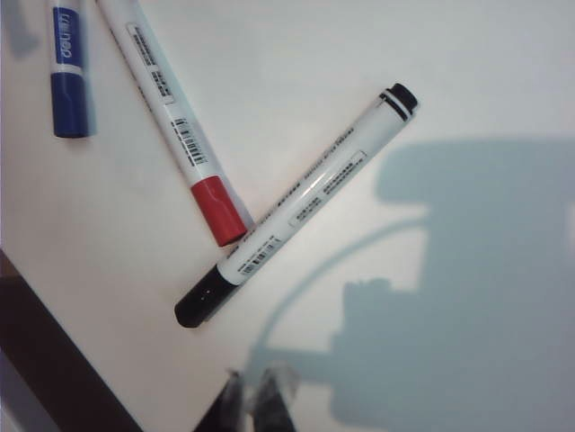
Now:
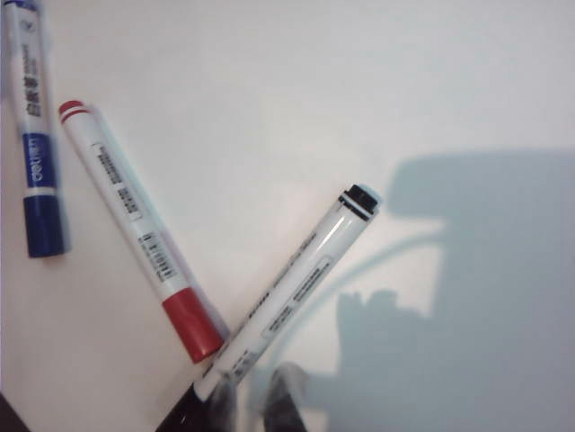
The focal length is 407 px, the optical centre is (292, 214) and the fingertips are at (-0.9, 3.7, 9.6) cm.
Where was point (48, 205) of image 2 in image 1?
[75, 84]
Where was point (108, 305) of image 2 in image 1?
[132, 190]
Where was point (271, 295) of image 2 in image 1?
[302, 186]
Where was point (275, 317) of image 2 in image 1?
[303, 206]
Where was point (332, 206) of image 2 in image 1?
[371, 104]
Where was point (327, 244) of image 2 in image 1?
[363, 140]
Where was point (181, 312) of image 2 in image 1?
[210, 197]
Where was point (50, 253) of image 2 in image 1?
[76, 133]
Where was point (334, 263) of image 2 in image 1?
[367, 160]
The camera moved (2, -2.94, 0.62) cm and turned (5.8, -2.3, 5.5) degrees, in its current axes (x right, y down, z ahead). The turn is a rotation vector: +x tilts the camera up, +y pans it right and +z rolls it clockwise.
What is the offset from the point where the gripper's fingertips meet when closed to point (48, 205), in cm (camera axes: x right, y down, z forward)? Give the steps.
Same point in image 1: (75, 84)
Lens distortion: small
With the camera's turn undone = (75, 84) rotated by (-5.8, 2.3, -5.5) degrees = (91, 150)
Shift in y = 150 - 205 = -55 px
Pixels from centre = 150 - 214 = -64 px
Depth = (focal length * move down - pixels from centre * move ahead) / shift = (407 * (-2.94) - (-64) * 0.62) / (-55) = (-1196.58 - (-39.68)) / (-55) = -1156.9 / (-55) = 21.0 cm
Right of the camera = (x - centre x) * depth / focal length = (48 - 292) * 21.0 / 407 = -12.6 cm
Down from the camera = (y - centre y) * depth / focal length = (205 - 214) * 21.0 / 407 = -0.5 cm
From the fingertips = (right, down, depth) - fingertips = (-12.6, -0.5, 21.0) - (-0.9, 3.7, 9.6) = (-11.7, -4.2, 11.4) cm
Would closing now pinch that exact spot? no
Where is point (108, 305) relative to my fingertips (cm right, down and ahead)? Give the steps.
Same point in image 1: (132, 190)
Lens distortion: small
With the camera's turn undone = (132, 190) rotated by (-5.8, 2.3, -5.5) degrees = (151, 246)
Shift in y = 246 - 305 = -59 px
Pixels from centre = 246 - 214 = 32 px
Depth = (focal length * move down - pixels from centre * move ahead) / shift = (407 * (-2.94) - 32 * 0.62) / (-59) = (-1196.58 - 19.84) / (-59) = -1216.42 / (-59) = 20.6 cm
Right of the camera = (x - centre x) * depth / focal length = (108 - 292) * 20.6 / 407 = -9.3 cm
Down from the camera = (y - centre y) * depth / focal length = (305 - 214) * 20.6 / 407 = 4.6 cm
From the fingertips = (right, down, depth) - fingertips = (-9.3, 4.6, 20.6) - (-0.9, 3.7, 9.6) = (-8.4, 0.9, 11.0) cm
Would closing now pinch that exact spot? no
